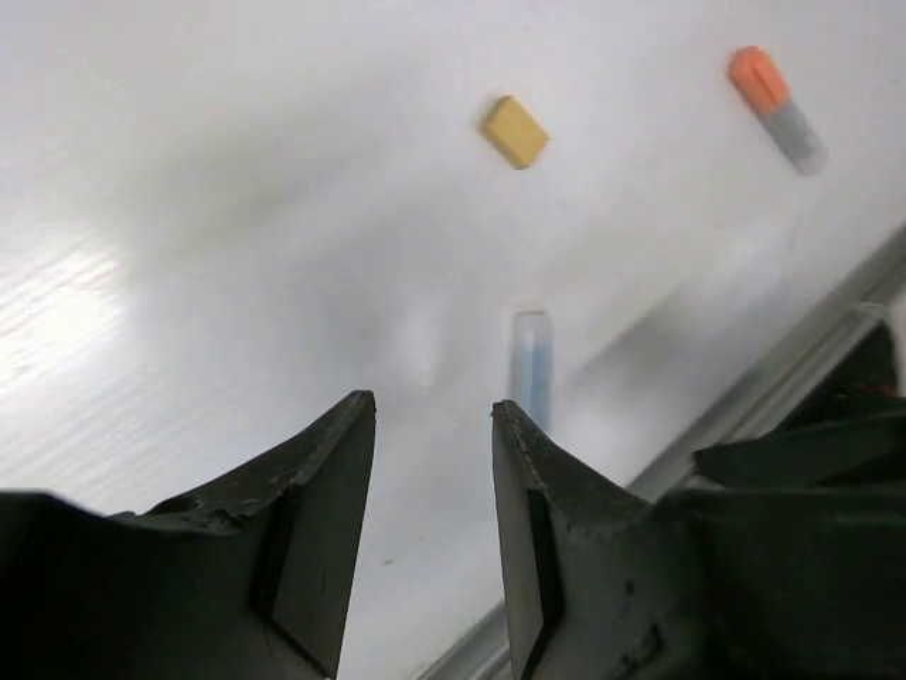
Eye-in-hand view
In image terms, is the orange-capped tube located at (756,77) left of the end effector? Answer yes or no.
no

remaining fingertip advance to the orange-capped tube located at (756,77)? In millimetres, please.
About 291 millimetres.

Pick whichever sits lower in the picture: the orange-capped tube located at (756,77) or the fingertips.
The fingertips.

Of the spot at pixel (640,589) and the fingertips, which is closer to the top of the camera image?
The fingertips.

